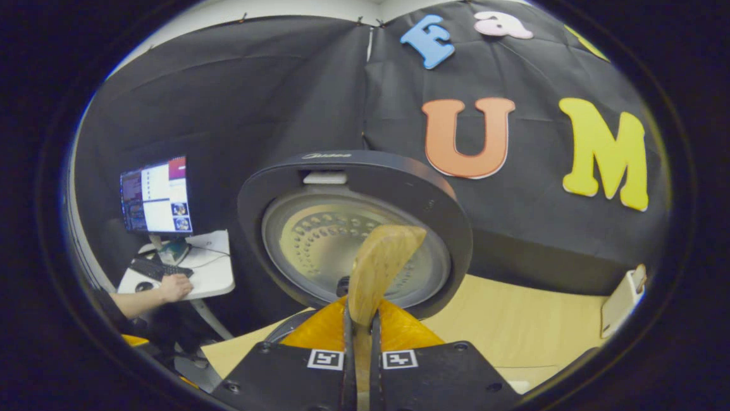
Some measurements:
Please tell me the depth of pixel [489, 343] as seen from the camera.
~27.9 centimeters
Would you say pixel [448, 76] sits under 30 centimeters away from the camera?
No
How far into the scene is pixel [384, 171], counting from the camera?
~9.3 centimeters
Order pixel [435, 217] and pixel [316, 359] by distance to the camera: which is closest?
Pixel [316, 359]
